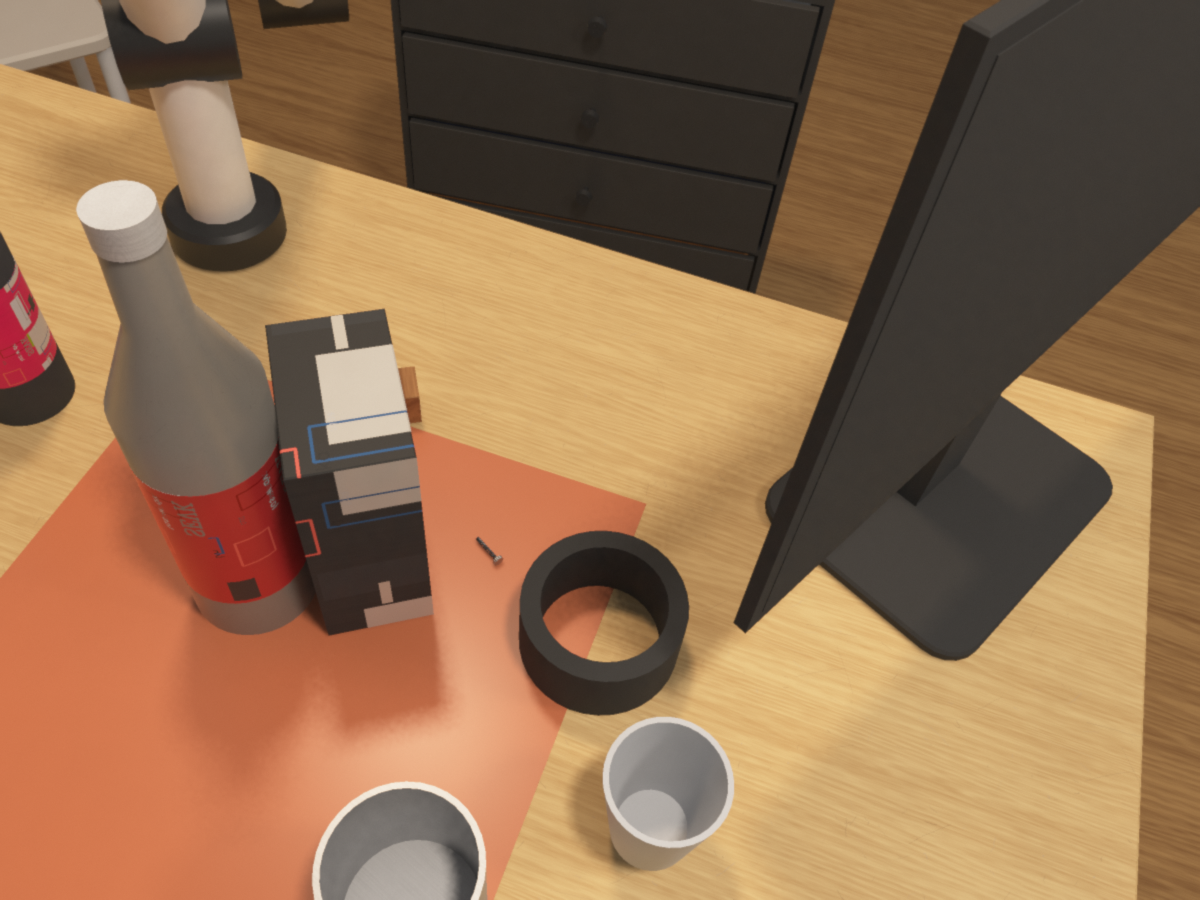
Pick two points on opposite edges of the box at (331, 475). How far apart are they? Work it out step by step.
Actual size ≈ 6.4 cm
Edges: (284, 482), (416, 463)
Size in pixels = √((416 - 284)² + (482 - 463)²) = 133 px
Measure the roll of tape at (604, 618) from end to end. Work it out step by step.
Actual size ≈ 11.0 cm
Edges: (604, 530), (604, 715)
Size in pixels = 715 - 530 = 185 px
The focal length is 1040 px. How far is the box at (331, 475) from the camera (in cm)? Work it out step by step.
Depth = focal length · actual size / size in pixels = 1040 · 6.4 / 133 = 50.0 cm
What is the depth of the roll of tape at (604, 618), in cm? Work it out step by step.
Depth = focal length · actual size / size in pixels = 1040 · 11.0 / 185 = 61.8 cm
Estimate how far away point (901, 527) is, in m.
0.705
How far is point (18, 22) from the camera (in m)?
1.687
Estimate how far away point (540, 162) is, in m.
1.652
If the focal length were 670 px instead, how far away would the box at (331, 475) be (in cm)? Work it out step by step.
Depth = focal length · actual size / size in pixels = 670 · 6.4 / 133 = 32.2 cm
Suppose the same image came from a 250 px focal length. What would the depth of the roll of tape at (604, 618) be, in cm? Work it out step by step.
Depth = focal length · actual size / size in pixels = 250 · 11.0 / 185 = 14.9 cm
